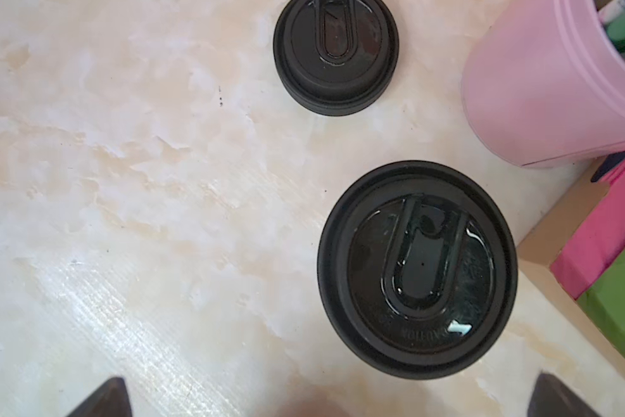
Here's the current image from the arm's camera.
### The black lid near (417, 257): how wide?
approximately 9 cm

### Say the depth of the black lid near (417, 257).
approximately 18 cm

